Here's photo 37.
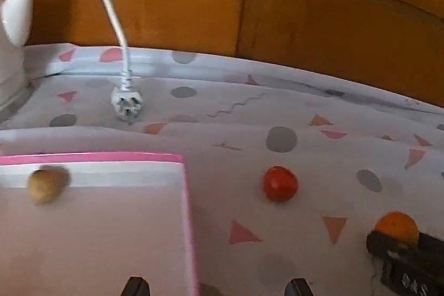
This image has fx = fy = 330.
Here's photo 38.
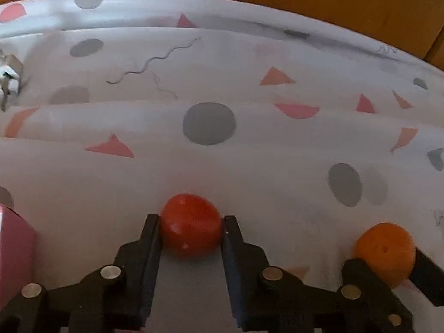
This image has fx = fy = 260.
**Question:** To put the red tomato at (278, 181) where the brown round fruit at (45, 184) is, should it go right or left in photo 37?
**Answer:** Left

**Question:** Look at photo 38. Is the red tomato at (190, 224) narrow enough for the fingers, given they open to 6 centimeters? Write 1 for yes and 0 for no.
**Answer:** 1

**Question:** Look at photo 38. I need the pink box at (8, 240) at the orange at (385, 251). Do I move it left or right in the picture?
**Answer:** Right

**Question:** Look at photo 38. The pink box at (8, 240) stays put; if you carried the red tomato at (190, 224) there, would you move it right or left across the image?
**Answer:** Left

